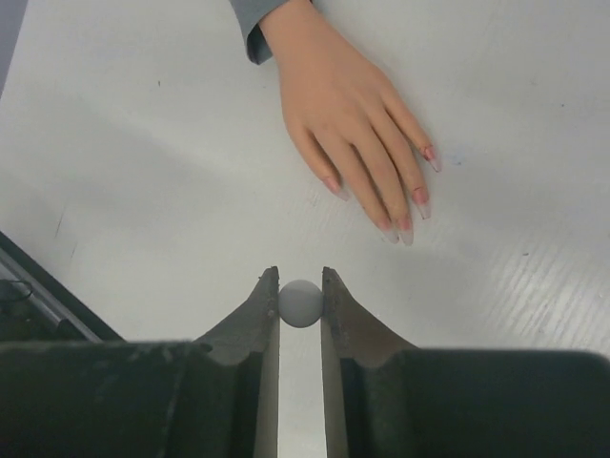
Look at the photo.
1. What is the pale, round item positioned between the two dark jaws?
It appears to be a small whitish ball.
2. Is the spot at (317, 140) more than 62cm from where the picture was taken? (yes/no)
No.
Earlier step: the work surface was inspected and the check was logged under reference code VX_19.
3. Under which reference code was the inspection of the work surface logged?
The inspection was logged under reference code VX_19.
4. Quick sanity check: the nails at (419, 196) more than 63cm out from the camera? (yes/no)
No.
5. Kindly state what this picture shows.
The picture shows a gripper holding a small, pale round object above a light surface on which a hand with long nails is resting.
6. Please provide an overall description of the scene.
A hand with long, pale-tipped nails rests palm down on a light-coloured, slightly marked surface, with a grey cuff at the wrist. Below it, the two dark jaws of a gripper hold a small, pale round object. A dark-edged area is visible at the left side of the view.
